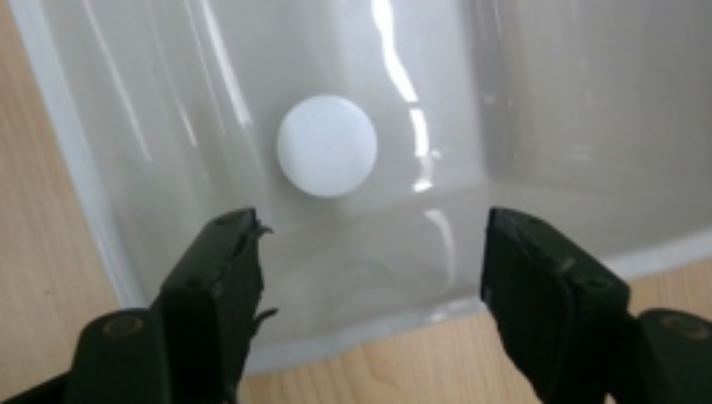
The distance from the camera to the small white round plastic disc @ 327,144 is 183 mm.
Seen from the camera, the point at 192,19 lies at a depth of 218 mm.
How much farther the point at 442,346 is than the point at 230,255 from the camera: 176 mm.
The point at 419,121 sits 237 mm from the camera.
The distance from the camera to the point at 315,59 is 227 mm.
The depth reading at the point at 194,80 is 222 mm.
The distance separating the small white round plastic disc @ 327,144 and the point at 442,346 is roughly 143 mm.
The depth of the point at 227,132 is 227 mm.
